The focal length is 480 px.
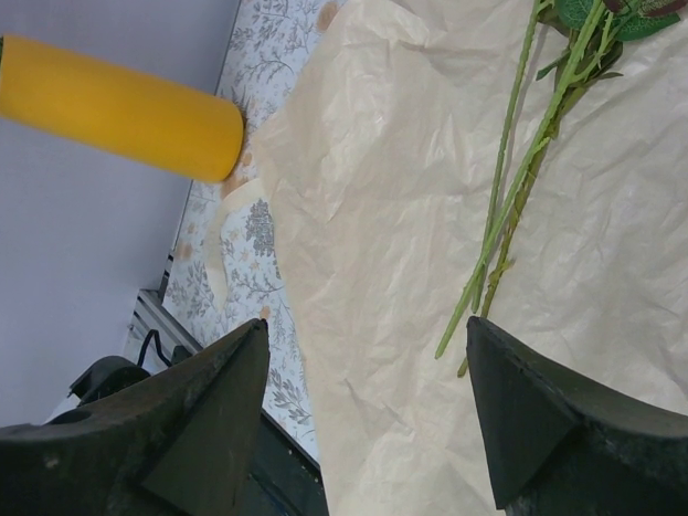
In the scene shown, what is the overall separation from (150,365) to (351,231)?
488mm

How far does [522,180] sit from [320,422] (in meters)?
0.298

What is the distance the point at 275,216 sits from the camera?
56.7cm

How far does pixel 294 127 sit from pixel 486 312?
32.1 centimetres

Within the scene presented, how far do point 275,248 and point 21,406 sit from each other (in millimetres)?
605

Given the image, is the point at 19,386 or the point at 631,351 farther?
the point at 19,386

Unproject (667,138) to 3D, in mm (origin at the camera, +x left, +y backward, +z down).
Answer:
(-200, -283, -74)

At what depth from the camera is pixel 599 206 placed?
308mm

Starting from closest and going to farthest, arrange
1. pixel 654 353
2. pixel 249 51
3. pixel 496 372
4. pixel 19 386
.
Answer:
pixel 496 372 < pixel 654 353 < pixel 249 51 < pixel 19 386

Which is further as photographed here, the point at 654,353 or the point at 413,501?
the point at 413,501

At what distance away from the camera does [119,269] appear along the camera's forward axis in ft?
2.827

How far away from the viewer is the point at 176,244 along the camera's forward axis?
2.797ft

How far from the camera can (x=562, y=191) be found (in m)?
0.328

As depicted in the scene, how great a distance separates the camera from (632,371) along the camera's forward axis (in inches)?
11.03

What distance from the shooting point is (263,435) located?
1.808 ft

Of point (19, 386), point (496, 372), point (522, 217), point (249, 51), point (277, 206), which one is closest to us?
point (496, 372)

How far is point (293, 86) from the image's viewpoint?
608 millimetres

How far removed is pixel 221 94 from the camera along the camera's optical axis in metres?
0.755

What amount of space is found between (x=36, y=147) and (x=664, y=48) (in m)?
0.792

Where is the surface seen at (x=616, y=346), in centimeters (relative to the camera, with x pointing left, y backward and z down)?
(-17.1, -28.9, 5.5)

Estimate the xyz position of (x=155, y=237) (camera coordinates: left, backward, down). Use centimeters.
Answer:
(34.0, -88.2, -3.8)

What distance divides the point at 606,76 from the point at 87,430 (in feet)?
1.159

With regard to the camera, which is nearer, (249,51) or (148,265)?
(249,51)
